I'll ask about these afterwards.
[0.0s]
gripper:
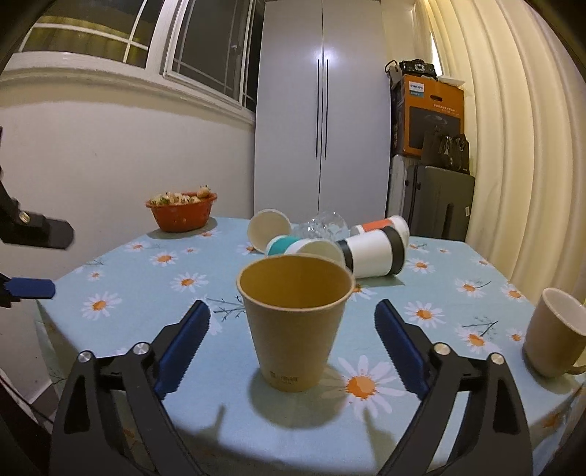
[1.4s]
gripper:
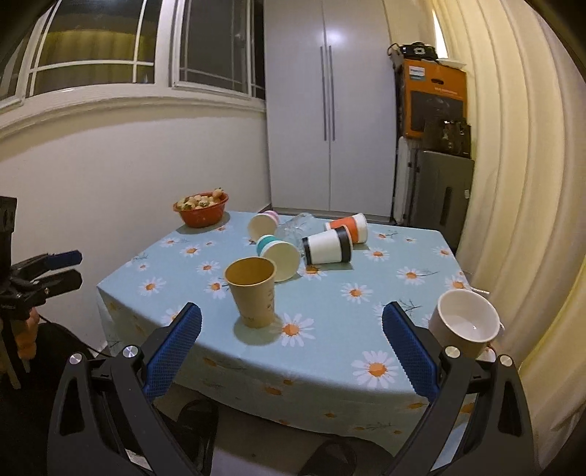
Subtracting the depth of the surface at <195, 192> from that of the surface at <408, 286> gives -700 mm.
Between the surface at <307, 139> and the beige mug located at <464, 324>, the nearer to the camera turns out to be the beige mug located at <464, 324>.
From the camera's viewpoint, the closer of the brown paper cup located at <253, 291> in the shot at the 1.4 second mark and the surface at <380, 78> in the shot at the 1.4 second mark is the brown paper cup located at <253, 291> in the shot at the 1.4 second mark.
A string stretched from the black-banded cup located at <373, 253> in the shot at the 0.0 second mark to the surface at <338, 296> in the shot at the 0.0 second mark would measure 162 mm.
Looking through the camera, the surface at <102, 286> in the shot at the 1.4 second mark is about 383 mm away.
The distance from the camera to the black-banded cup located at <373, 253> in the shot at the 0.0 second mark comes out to 282 mm.
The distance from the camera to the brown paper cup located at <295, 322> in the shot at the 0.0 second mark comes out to 107 mm.
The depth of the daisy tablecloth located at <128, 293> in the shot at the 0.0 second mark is 237 mm.
